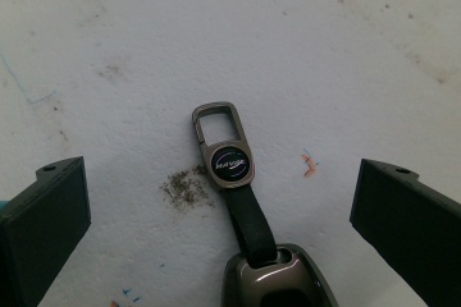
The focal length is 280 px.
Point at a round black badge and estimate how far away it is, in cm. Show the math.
Pixel: (231, 164)
Edges: (211, 164), (249, 164)
Apparent size = 249 - 211 = 38 px
Physical size ≈ 1.6 cm
Distance = focal length · physical size / apparent size = 280 · 1.6 / 38 = 11.8 cm
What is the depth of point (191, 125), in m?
0.133
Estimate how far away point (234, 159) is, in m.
0.118
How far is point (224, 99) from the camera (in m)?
0.139
